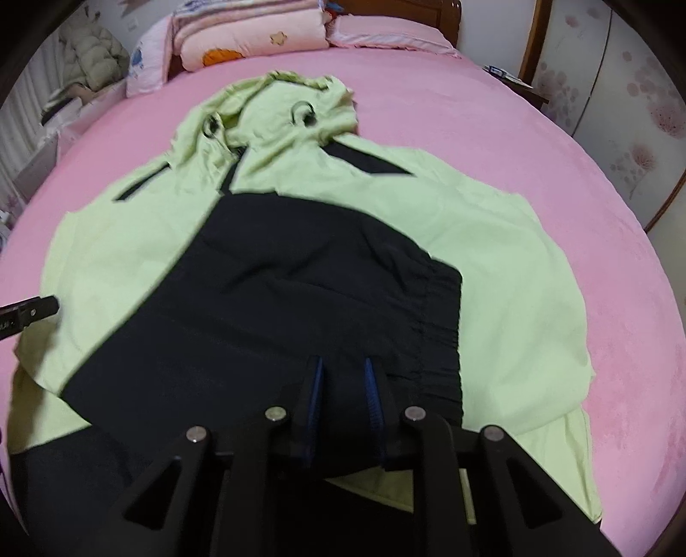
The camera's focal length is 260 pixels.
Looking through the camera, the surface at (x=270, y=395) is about 0.111 m away.
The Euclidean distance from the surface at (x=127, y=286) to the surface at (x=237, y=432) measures 0.145 m.
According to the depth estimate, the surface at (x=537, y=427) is 0.101 m from the camera.
